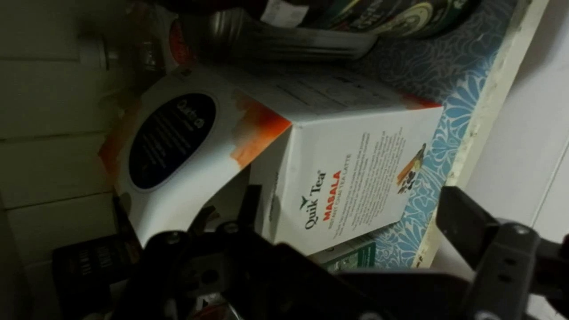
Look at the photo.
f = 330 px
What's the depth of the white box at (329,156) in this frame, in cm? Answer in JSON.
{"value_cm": 17.5}
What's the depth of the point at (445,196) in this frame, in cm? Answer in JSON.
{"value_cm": 15.2}
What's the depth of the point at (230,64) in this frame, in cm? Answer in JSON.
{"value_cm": 23.3}
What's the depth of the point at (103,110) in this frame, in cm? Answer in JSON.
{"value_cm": 36.9}
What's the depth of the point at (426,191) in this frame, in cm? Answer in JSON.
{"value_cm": 24.1}
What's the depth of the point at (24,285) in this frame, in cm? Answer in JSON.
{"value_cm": 40.2}
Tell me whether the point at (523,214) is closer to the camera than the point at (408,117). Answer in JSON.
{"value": false}
